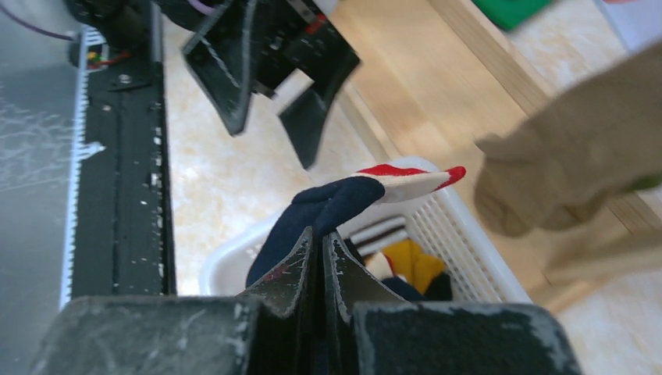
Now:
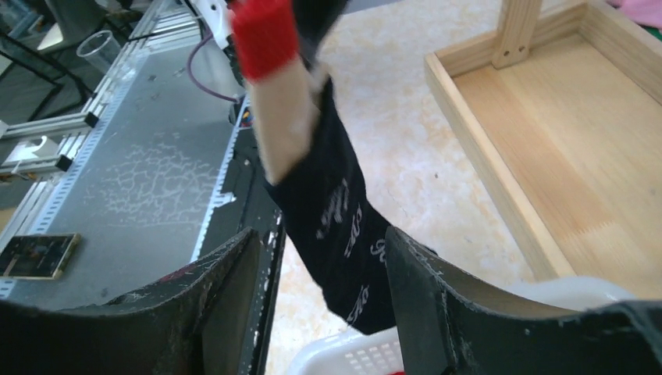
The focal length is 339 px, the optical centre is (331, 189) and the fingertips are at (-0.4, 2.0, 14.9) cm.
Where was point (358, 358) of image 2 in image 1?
[256, 250]
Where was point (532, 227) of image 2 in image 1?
[375, 133]
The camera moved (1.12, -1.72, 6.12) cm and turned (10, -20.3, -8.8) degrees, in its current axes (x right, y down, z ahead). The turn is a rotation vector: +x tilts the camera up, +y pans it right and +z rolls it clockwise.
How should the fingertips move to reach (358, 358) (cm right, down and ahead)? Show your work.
Same point in image 1: (256, 250)
Lens distortion: small
Without the rotation = (256, 250) rotated by (-10, 20.3, 8.8) degrees = (363, 309)
Shift in y = 309 − 358 = -49 px
Pixels from centre = 309 − 189 = 120 px
Depth = (focal length × move down − pixels from centre × move ahead) / shift = (339 × (-1.72) − 120 × 6.12) / (-49) = (-583.08 − 734.4) / (-49) = -1317.48 / (-49) = 26.9 cm
Right of the camera = (x − centre x) × depth / focal length = (358 − 331) × 26.9 / 339 = 2.1 cm
Down from the camera = (y − centre y) × depth / focal length = (358 − 189) × 26.9 / 339 = 13.4 cm
From the fingertips = (right, down, depth) − fingertips = (2.1, 13.4, 26.9) − (-0.4, 2.0, 14.9) = (2.5, 11.4, 12.0) cm
Would closing now pinch that exact spot? no
